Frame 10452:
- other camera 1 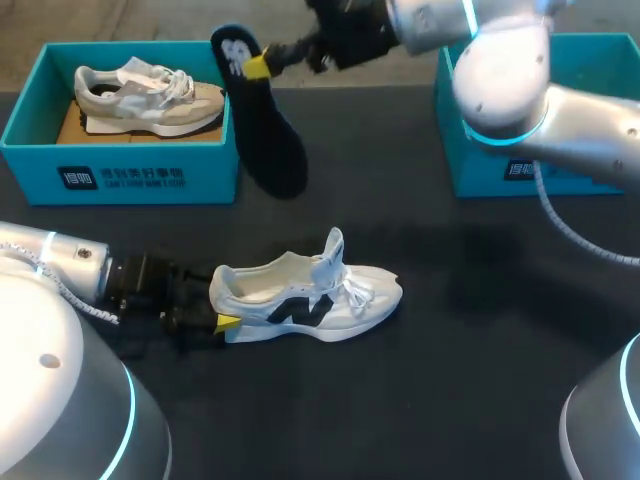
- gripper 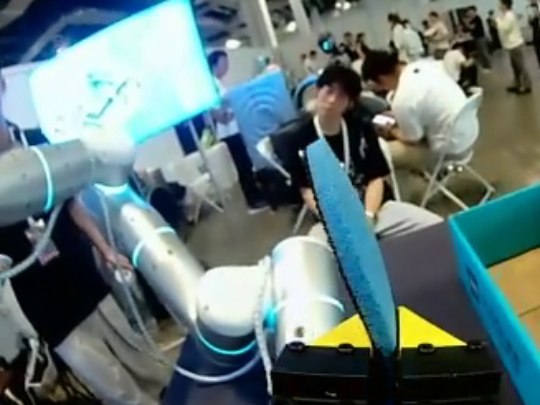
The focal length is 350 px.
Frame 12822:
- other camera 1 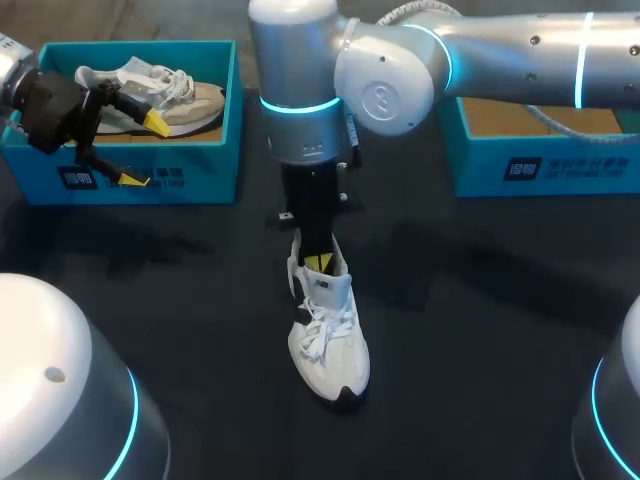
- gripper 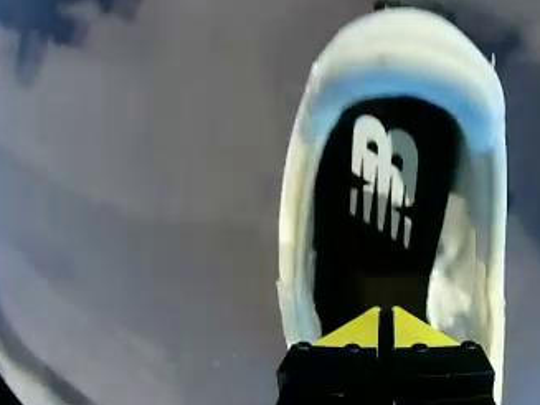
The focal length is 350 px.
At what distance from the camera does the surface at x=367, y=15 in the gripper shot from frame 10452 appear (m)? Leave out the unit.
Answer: 5.98
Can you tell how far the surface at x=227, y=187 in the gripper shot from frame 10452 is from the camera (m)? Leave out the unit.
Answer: 4.75
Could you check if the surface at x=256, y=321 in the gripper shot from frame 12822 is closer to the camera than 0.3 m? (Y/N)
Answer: Y
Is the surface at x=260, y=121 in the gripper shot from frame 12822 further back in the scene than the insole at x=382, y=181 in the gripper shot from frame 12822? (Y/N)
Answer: Y
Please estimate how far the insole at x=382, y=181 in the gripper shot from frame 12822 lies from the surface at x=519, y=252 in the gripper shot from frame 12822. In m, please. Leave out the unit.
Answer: 0.11
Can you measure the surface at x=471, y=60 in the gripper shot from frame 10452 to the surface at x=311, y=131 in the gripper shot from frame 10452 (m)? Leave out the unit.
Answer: 4.35
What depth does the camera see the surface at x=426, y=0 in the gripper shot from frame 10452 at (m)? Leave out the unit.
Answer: 5.59
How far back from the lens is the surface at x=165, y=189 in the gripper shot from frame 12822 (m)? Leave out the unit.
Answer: 0.23
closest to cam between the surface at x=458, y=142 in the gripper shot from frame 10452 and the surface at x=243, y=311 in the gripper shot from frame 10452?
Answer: surface at x=243, y=311 in the gripper shot from frame 10452
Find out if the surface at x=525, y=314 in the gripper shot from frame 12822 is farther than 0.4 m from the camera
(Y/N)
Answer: N
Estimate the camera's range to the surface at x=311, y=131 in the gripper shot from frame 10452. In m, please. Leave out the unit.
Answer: 1.57
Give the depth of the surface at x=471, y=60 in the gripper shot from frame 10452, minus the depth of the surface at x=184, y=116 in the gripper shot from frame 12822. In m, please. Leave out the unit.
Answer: 4.13
